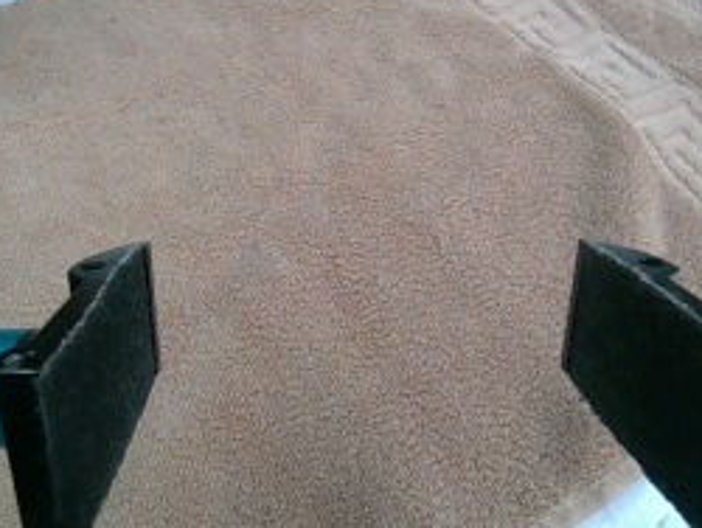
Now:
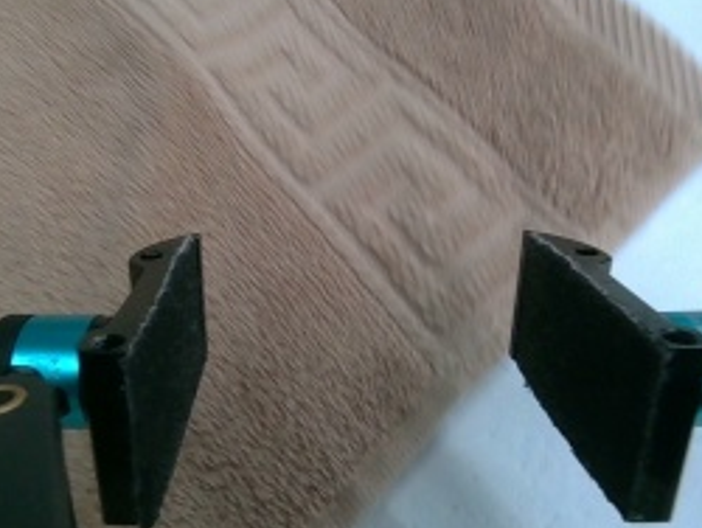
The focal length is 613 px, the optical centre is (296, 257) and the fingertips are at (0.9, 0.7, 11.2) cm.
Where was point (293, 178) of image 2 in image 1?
[700, 200]
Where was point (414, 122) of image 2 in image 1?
out of view
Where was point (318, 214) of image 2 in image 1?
out of view
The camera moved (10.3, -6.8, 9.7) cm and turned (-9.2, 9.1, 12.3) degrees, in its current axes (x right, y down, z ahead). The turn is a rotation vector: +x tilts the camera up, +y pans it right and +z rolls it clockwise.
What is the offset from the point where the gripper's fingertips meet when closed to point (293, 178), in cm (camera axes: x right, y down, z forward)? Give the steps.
Same point in image 1: (700, 200)
Lens distortion: small
With the camera's turn undone = (700, 200) rotated by (9.2, -9.1, -12.3) degrees = (555, 36)
Shift in x = 555 - 293 = 262 px
Pixels from centre = 555 - 296 = 259 px
Depth = (focal length · move right - pixels from centre · move ahead) / shift = (613 · 10.3 - 259 · 9.7) / 262 = (6313.9 - 2512.3) / 262 = 3801.6 / 262 = 14.5 cm
Right of the camera = (x - centre x) · depth / focal length = (293 - 296) · 14.5 / 613 = -0.1 cm
Down from the camera = (y - centre y) · depth / focal length = (178 - 257) · 14.5 / 613 = -1.9 cm
Offset = (right, down, depth) - fingertips = (-0.1, -1.9, 14.5) - (0.9, 0.7, 11.2) = (-1.0, -2.6, 3.3) cm
Would closing now pinch that exact spot? no
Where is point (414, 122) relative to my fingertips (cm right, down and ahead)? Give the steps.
Same point in image 1: out of view, so can't triangulate
Depth ≈ 14.8 cm
Right of the camera = (x - centre x) · depth / focal length = (414 - 296) · 14.8 / 613 = 2.8 cm
Down from the camera = (y - centre y) · depth / focal length = (122 - 257) · 14.8 / 613 = -3.3 cm
Offset = (right, down, depth) - fingertips = (2.8, -3.3, 14.8) - (0.9, 0.7, 11.2) = (1.9, -4.0, 3.6) cm
Would closing now pinch that exact spot? no
